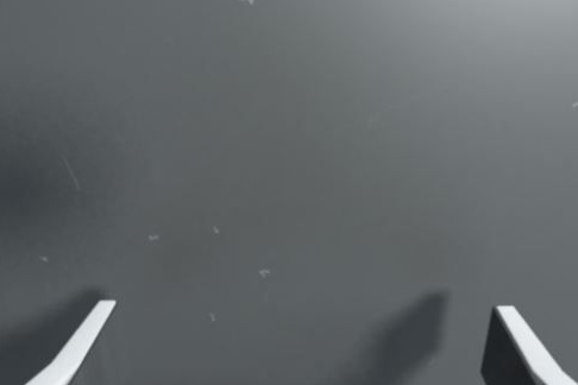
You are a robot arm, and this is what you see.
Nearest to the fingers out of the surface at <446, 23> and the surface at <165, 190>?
Closest is the surface at <165, 190>.
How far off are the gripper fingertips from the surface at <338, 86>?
The gap is 6 cm.
